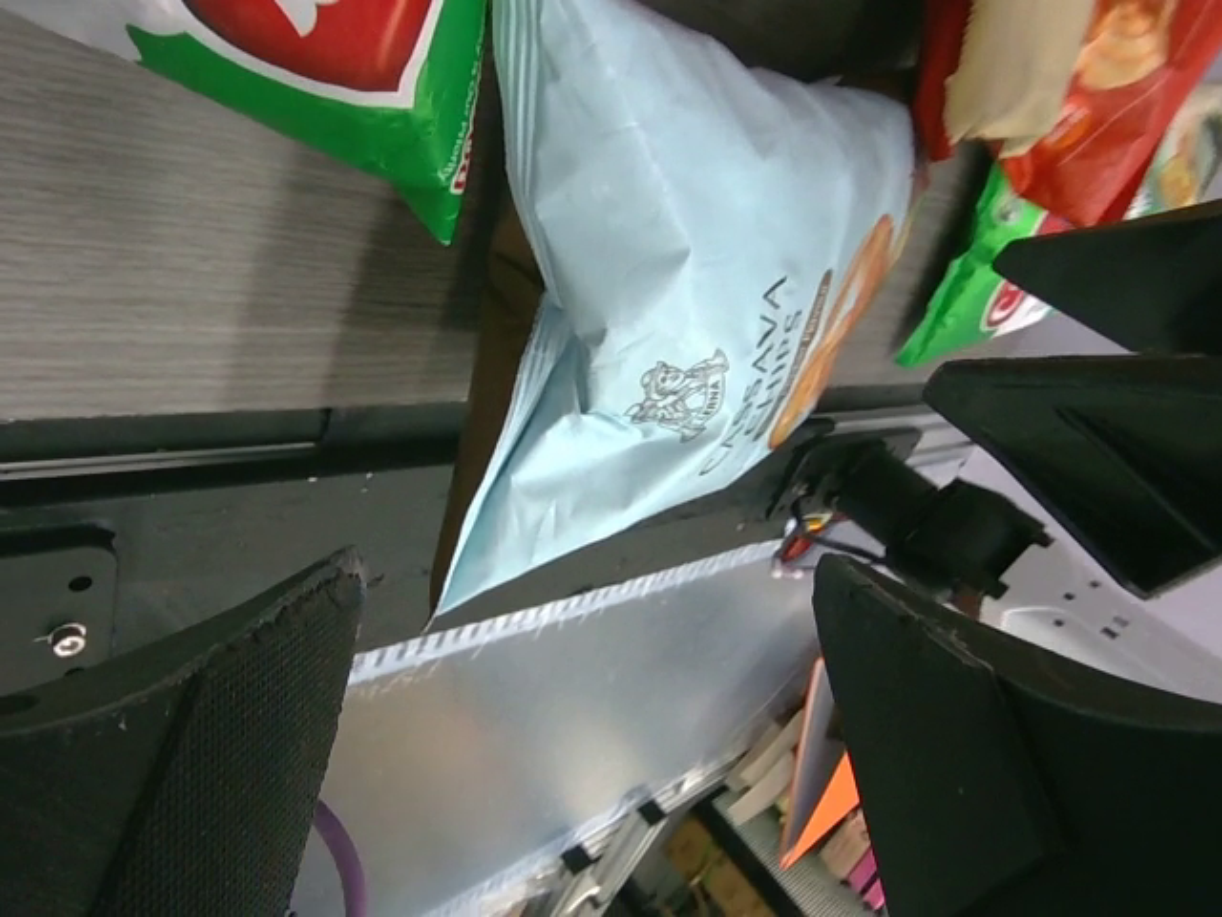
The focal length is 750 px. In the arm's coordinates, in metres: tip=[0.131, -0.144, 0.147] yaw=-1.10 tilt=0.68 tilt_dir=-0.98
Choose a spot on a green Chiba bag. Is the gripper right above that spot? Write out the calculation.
Green Chiba bag: pixel (382, 96)
Where the gripper would land: (311, 268)
Error right in the image ≈ 0.002 m
Error up in the image ≈ 0.068 m
Image right, in the arm's axes = (cos(yaw), sin(yaw)) = (cos(-1.10), sin(-1.10)) = (0.454, -0.891)
Image up, in the arm's axes = (-sin(yaw), cos(yaw)) = (0.891, 0.454)
Move = error right × image right + error up × image up = 0.002 × (0.454, -0.891) + 0.068 × (0.891, 0.454) = (0.061, 0.029) m
New position = tip + move = (0.131, -0.144) + (0.061, 0.029) = (0.192, -0.115) m
Length of the move = √(0.061² + 0.029²) = 0.068 m
Lined up (within 0.02 m)? 0.068 ≥ 0.02, so no
